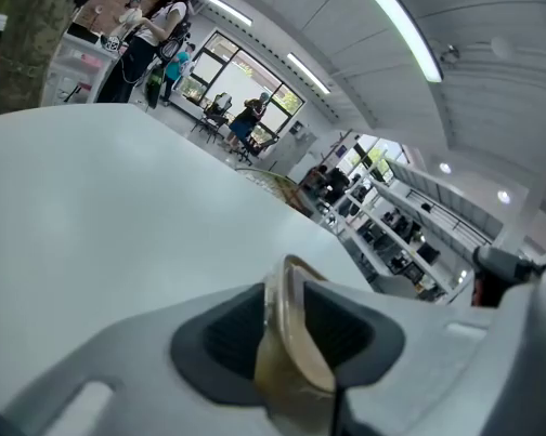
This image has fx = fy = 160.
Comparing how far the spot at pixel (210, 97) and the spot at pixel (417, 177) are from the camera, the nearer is the spot at pixel (417, 177).
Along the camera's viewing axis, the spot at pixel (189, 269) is 0.16 m out.
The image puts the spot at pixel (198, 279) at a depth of 0.16 m.
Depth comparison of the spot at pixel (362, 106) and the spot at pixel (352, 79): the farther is the spot at pixel (362, 106).
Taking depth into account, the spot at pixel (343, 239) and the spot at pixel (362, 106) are 3.00 m apart.
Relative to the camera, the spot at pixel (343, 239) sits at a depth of 3.17 m.
